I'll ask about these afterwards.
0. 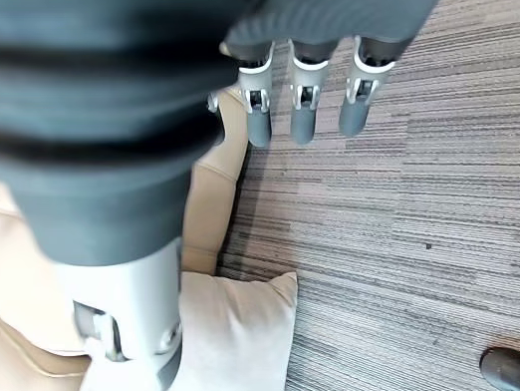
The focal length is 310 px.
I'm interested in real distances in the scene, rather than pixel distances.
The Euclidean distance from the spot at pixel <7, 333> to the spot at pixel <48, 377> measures 163 mm.
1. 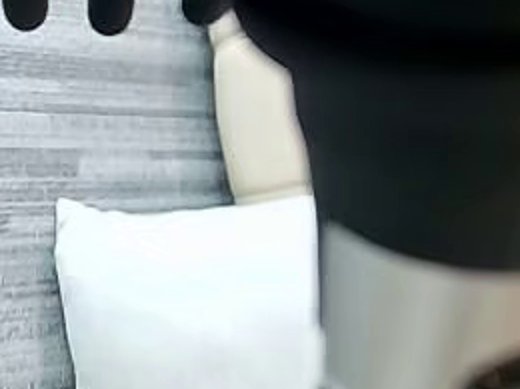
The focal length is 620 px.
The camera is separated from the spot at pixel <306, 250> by 523 mm.
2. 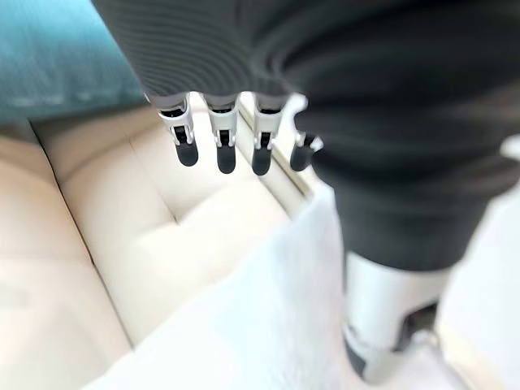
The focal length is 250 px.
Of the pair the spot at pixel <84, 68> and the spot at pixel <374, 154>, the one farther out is the spot at pixel <84, 68>.
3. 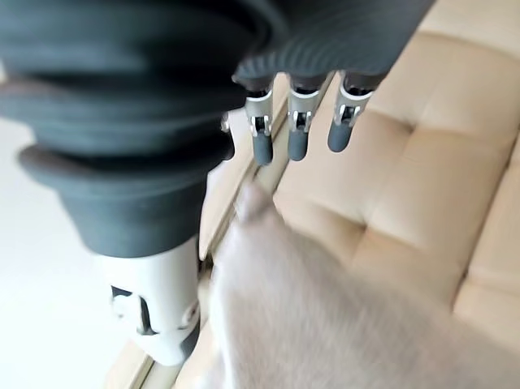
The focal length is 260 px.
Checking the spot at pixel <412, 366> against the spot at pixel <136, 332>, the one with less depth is the spot at pixel <136, 332>.
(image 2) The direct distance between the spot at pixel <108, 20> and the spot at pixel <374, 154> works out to 71 mm.
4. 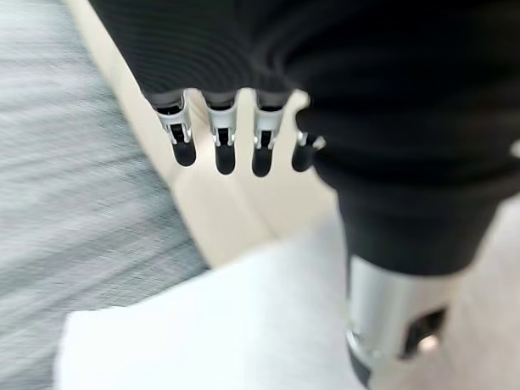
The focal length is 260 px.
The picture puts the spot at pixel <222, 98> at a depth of 128 mm.
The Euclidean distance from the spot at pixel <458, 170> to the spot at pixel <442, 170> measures 4 mm.
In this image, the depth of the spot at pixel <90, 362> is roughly 290 mm.
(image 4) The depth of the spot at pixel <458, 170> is 66 mm.
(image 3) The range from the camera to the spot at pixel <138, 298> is 77 mm.
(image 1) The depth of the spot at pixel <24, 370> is 650 mm.
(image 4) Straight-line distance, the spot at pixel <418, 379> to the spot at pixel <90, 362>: 327 mm.
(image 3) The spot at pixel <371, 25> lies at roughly 64 mm from the camera.
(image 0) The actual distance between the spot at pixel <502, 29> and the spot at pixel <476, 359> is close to 621 mm.
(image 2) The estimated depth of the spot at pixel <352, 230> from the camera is 80 mm.
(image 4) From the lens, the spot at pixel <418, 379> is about 150 mm away.
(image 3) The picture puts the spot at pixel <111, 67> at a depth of 44 mm.
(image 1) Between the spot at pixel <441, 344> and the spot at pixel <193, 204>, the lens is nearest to the spot at pixel <441, 344>.
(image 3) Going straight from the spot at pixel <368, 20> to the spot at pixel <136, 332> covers 113 mm.
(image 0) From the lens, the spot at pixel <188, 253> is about 669 mm away.
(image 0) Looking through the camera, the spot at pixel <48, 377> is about 495 mm away.
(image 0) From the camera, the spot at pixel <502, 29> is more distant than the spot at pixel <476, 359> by 100 mm.
